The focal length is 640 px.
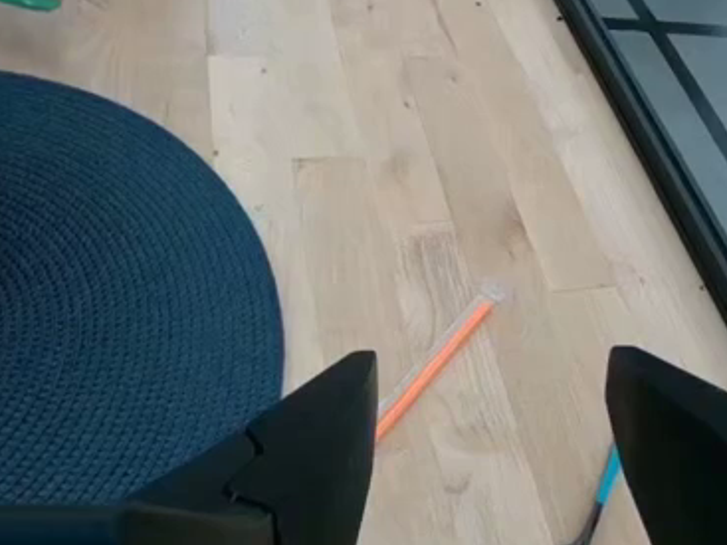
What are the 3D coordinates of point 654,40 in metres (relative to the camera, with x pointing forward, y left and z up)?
(2.168, -1.043, 0.830)

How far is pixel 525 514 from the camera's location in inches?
11.98

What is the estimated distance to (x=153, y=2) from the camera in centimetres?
48.1

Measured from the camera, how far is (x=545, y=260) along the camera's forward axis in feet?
1.29

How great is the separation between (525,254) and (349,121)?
0.495 ft

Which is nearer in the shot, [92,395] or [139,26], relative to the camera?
[92,395]

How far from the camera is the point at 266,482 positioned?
6.2cm

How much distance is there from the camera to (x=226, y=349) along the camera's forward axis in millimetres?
333

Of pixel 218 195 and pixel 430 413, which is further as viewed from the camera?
pixel 218 195

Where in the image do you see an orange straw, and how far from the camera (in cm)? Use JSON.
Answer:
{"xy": [436, 365], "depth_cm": 34.3}

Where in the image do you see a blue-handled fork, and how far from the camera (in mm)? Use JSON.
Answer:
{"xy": [579, 542], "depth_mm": 298}

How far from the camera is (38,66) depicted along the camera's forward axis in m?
0.43

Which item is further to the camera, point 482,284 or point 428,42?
point 428,42

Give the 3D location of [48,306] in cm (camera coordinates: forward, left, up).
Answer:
(33.5, 15.6, -1.7)

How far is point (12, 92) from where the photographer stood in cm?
41.1

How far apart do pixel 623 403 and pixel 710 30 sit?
2.67 meters

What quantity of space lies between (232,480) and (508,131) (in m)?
0.43

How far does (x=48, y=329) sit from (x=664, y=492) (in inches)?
12.33

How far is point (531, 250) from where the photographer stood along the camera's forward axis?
0.40 meters
